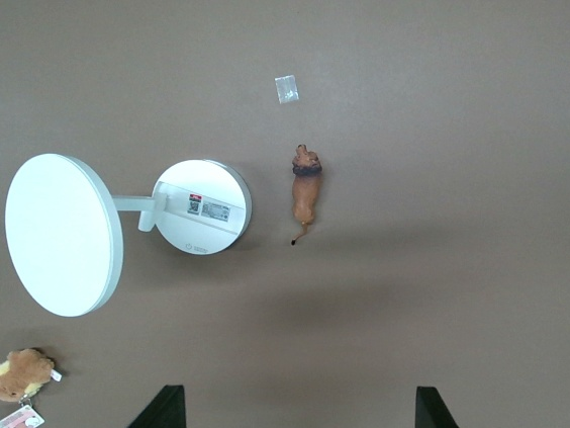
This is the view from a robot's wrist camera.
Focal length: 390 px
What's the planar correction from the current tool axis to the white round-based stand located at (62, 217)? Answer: 6.9 inches left, 2.9 inches up
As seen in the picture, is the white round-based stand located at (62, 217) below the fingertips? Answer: no
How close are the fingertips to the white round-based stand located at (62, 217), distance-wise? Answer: approx 8.7 inches
